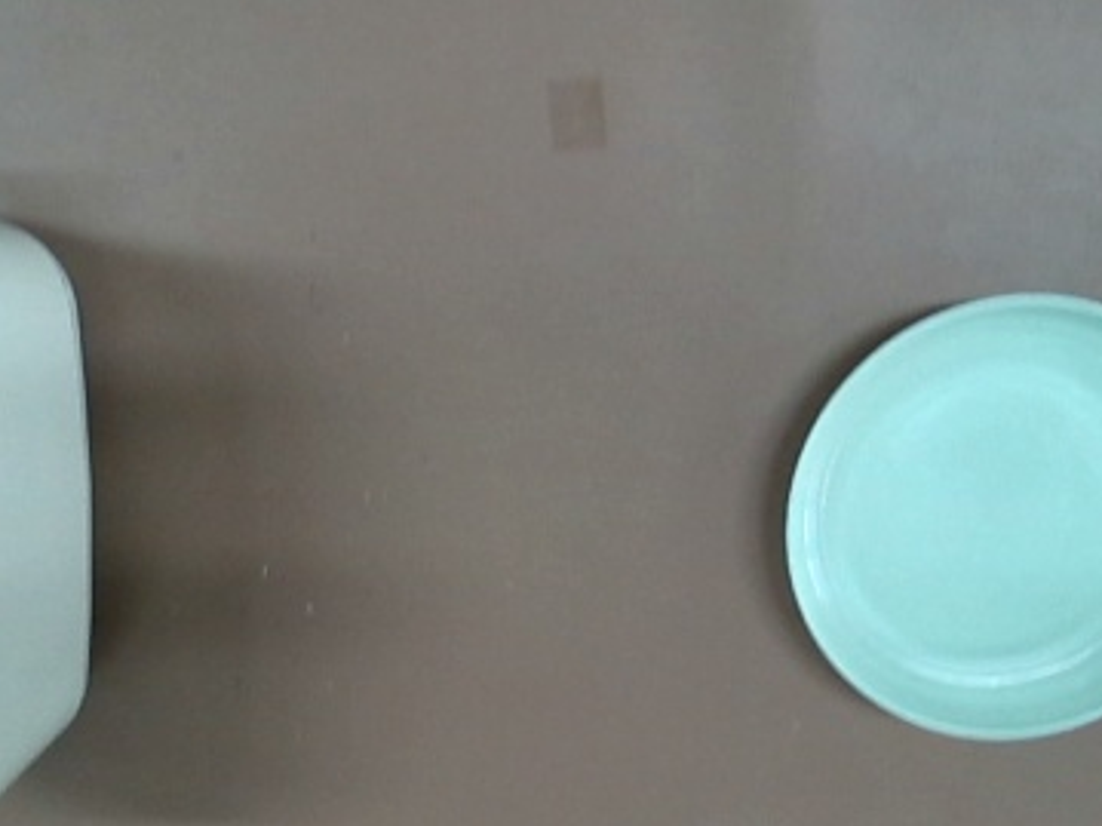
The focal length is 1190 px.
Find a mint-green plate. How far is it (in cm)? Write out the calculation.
Pixel: (1020, 492)
Endpoints: (1016, 296), (1016, 738)
Span in pixels = 738 - 296 = 442 px
Actual span ≈ 20.0 cm
Depth = focal length * actual span / span in pixels = 1190 * 20.0 / 442 = 53.8 cm
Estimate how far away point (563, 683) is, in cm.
56.4
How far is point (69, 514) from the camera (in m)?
0.513
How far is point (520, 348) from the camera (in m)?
0.537
